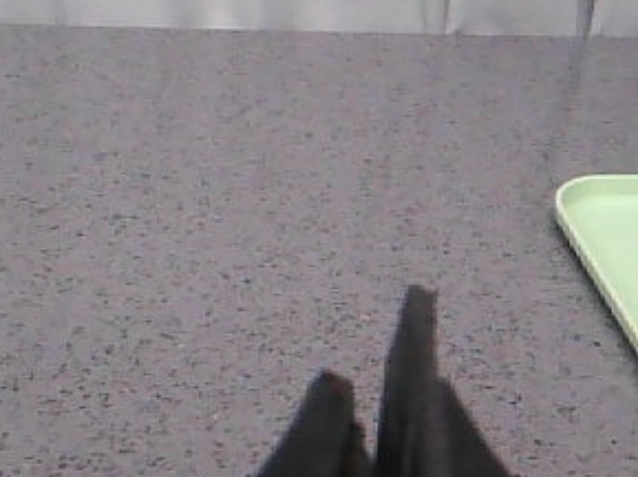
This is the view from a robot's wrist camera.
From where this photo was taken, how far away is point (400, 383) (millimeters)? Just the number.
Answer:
119
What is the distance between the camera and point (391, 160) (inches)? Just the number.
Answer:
23.0
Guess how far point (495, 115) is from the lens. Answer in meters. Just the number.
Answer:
0.645
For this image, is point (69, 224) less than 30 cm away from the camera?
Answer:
no
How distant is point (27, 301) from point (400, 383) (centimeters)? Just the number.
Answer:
36.2
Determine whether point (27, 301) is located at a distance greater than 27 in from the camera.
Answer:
no
